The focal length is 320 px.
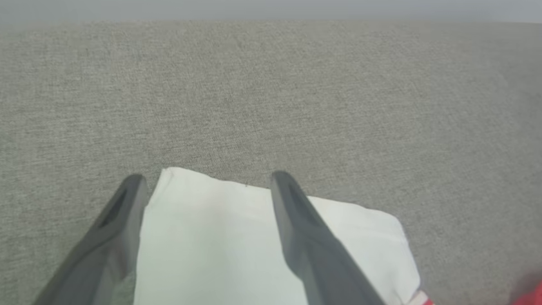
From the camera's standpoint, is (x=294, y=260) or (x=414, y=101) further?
(x=414, y=101)

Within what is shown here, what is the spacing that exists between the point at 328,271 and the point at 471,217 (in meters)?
0.19

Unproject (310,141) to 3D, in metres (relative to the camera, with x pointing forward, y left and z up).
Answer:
(0.210, -0.025, 0.007)

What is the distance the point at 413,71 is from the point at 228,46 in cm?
15.4

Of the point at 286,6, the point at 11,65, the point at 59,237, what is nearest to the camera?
the point at 59,237

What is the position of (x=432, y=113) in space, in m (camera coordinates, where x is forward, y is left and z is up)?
(0.259, -0.121, 0.029)

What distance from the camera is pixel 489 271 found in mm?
210

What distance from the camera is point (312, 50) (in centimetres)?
25.5

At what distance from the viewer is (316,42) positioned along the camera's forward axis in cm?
26.1

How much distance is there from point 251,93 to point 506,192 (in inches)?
7.64

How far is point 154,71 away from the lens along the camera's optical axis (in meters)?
0.20

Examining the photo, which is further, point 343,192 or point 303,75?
point 303,75

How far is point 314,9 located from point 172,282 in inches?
16.80

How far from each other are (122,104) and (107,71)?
0.03 meters

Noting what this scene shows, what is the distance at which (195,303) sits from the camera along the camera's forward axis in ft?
0.48

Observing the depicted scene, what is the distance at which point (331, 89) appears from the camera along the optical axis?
24.0 cm

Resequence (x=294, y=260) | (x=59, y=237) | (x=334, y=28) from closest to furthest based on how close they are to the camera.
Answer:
(x=294, y=260) → (x=59, y=237) → (x=334, y=28)

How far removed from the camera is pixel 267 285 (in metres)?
0.16

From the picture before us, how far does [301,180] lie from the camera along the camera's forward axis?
193 mm

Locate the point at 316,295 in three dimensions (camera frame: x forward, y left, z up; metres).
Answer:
(0.070, -0.010, -0.031)

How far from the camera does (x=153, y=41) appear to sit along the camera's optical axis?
215 mm

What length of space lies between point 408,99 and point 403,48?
0.06 meters

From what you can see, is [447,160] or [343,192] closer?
[343,192]
